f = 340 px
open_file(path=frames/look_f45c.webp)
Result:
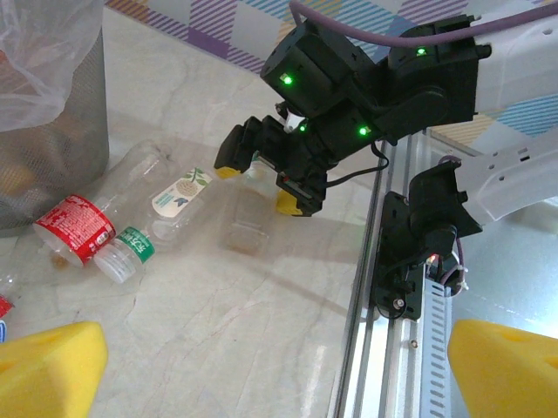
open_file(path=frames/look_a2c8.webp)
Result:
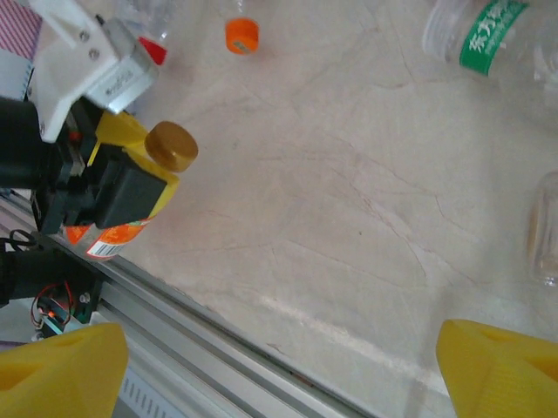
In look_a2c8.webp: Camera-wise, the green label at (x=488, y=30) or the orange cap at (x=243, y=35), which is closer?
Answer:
The green label
